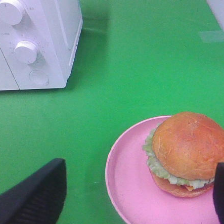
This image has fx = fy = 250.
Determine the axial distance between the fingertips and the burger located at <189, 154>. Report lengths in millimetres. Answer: 171 mm.
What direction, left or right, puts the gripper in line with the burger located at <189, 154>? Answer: Right.
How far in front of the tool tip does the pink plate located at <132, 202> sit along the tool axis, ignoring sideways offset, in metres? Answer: 0.191 m.
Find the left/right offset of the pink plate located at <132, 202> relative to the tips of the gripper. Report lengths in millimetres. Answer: 11 mm left.
